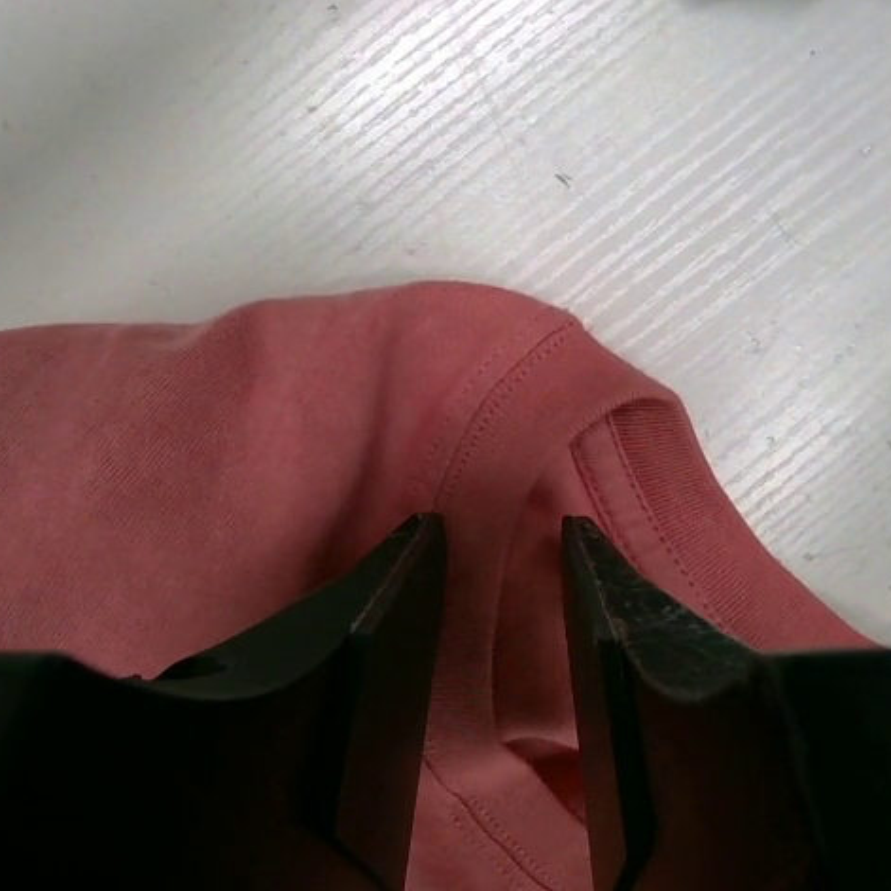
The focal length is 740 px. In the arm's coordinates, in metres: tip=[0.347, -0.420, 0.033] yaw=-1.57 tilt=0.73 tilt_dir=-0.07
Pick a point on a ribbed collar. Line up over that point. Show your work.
Ribbed collar: at (674, 494)
Where the gripper would land: (498, 528)
Gap right in the picture ≈ 0.037 m
Gap up in the picture ≈ 0.005 m
Picture right, in the arm's axes = (cos(yaw), sin(yaw)) = (cos(-1.57), sin(-1.57)) = (0.001, -1.000)
Picture up, in the arm's axes = (-sin(yaw), cos(yaw)) = (1.000, 0.001)
Move = gap right × picture right + gap up × picture up = 0.037 × (0.001, -1.000) + 0.005 × (1.000, 0.001) = (0.005, -0.037) m
Target = tip + move = (0.347, -0.420) + (0.005, -0.037) = (0.352, -0.457) m
Length of the move = √(0.005² + (-0.037)²) = 0.037 m
Lined up before the move (within 0.02 m)? 0.037 ≥ 0.02, so no
